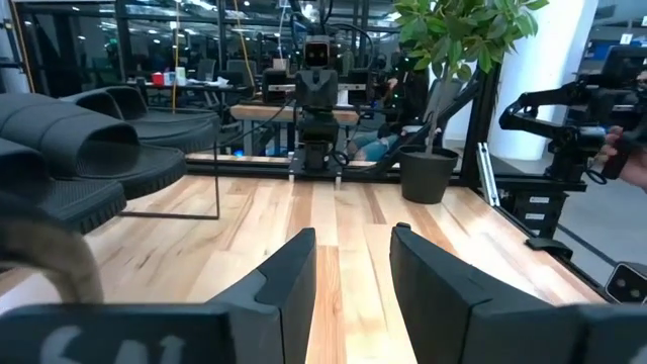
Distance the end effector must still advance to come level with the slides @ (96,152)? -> It's 14.5 centimeters.
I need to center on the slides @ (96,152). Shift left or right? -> Left, judging by the image.
